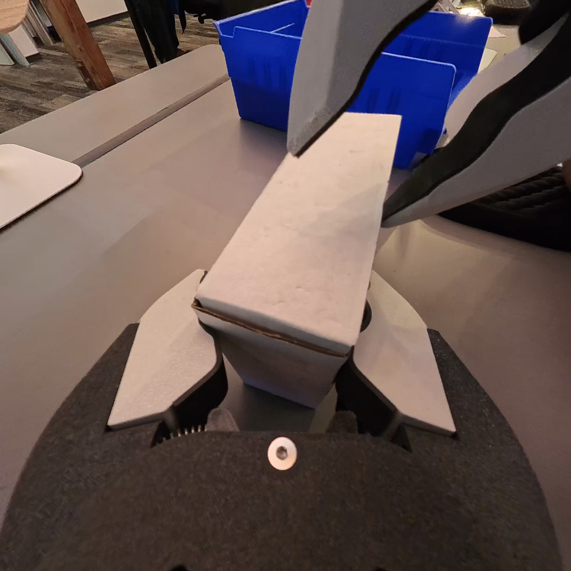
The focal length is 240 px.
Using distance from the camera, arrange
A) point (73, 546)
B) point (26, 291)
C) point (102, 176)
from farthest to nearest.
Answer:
point (102, 176)
point (26, 291)
point (73, 546)

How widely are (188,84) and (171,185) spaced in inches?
12.31

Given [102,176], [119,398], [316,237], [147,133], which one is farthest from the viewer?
[147,133]

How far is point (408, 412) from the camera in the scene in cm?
6.1

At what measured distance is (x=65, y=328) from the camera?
18.1 centimetres

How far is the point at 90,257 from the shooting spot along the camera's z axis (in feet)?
0.721

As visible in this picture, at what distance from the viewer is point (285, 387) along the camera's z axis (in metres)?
0.119

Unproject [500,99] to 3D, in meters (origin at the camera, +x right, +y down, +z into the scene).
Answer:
(0.056, -0.049, 0.063)

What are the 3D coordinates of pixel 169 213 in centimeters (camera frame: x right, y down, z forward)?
(-12.3, -7.6, 25.3)

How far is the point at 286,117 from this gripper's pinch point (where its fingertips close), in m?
0.291

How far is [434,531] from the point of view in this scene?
0.040m

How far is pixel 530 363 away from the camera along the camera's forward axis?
0.554 feet

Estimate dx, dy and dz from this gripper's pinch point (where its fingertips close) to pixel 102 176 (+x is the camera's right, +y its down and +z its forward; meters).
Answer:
(-0.219, -0.122, 0.144)

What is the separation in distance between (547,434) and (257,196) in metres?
0.297

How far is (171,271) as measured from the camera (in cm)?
21.2

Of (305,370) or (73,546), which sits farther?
(305,370)

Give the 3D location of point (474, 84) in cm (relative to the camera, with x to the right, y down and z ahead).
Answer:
(7.7, -8.1, 9.7)

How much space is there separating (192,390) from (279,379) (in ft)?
0.179

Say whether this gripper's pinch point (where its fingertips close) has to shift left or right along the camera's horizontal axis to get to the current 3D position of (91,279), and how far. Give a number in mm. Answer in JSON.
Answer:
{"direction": "left", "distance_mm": 166}

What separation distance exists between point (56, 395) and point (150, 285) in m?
0.093

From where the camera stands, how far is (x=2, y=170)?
287mm

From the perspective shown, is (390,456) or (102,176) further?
(102,176)

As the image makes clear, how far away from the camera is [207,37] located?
309.6 centimetres

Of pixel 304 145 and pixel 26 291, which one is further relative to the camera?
pixel 26 291

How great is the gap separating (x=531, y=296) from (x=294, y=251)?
0.234 m

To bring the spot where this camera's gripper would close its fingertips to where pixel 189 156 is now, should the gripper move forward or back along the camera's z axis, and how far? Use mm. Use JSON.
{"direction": "forward", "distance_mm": 170}

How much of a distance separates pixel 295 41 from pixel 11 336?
0.374m
